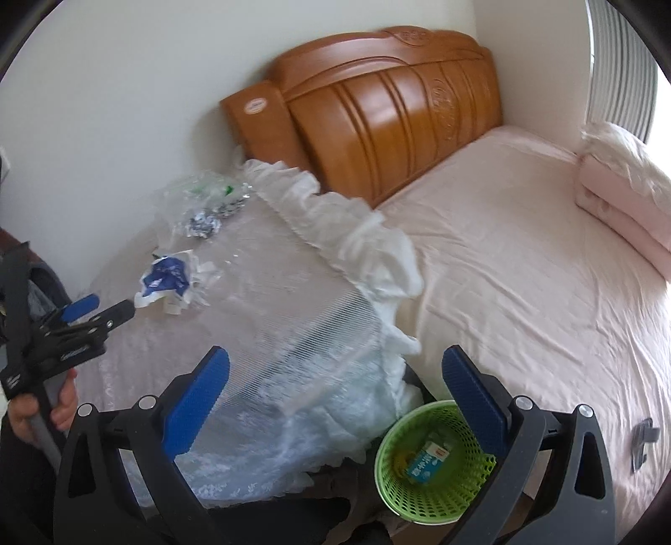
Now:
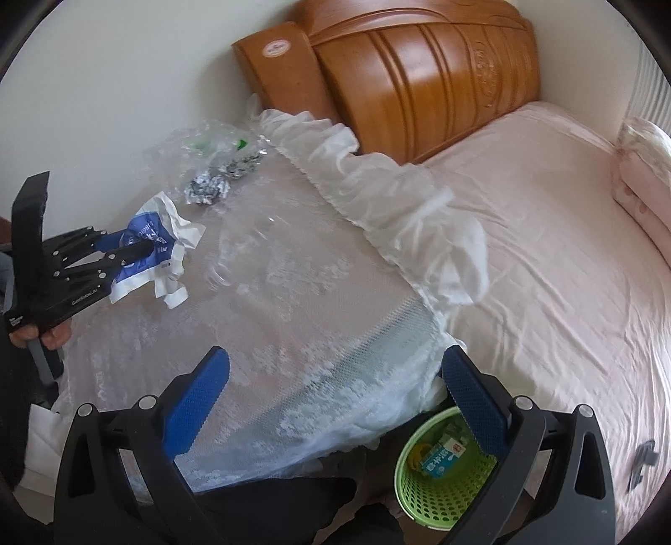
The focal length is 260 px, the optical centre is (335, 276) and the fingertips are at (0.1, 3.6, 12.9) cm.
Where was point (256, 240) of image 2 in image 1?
[241, 262]
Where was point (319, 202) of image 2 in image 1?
[288, 233]
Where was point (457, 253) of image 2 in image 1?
[387, 257]
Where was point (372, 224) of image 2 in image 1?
[325, 244]
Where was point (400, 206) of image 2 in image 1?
[345, 229]
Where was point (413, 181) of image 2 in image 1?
[355, 210]
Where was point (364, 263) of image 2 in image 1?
[319, 271]
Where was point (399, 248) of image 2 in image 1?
[344, 258]
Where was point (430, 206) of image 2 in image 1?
[365, 226]
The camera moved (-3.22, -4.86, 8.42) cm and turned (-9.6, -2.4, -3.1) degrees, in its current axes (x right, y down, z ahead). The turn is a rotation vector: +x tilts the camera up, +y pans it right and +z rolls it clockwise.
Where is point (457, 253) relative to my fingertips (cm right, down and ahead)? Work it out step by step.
Same point in image 1: (387, 257)
Lens distortion: too large to triangulate
Depth by eye: about 21.1 cm
Right of the camera: about 10.8 cm
Down from the camera: about -2.1 cm
Offset = (right, down, depth) - fingertips = (10.8, -2.1, 21.1) - (0.1, 3.6, 12.9) = (10.7, -5.7, 8.2) cm
Between the fingers? no
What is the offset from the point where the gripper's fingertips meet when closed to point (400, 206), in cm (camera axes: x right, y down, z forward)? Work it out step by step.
Same point in image 1: (345, 229)
Lens distortion: too large to triangulate
Depth by eye: about 23.4 cm
Right of the camera: about 6.2 cm
Down from the camera: about -6.6 cm
Offset = (right, down, depth) - fingertips = (6.2, -6.6, 23.4) - (0.1, 3.6, 12.9) = (6.1, -10.2, 10.5) cm
Between the fingers? no
